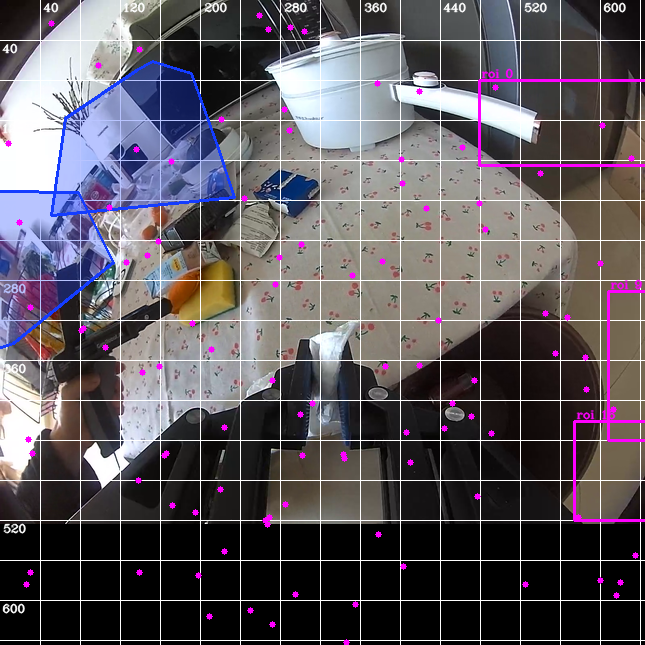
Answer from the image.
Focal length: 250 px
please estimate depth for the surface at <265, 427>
approximately 62 millimeters

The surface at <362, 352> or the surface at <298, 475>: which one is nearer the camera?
the surface at <362, 352>

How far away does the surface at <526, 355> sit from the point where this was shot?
approximately 242 millimeters

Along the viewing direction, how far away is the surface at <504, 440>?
approximately 310 millimeters

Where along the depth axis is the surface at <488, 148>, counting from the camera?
approximately 372 millimeters

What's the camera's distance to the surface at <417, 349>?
approximately 189 millimeters

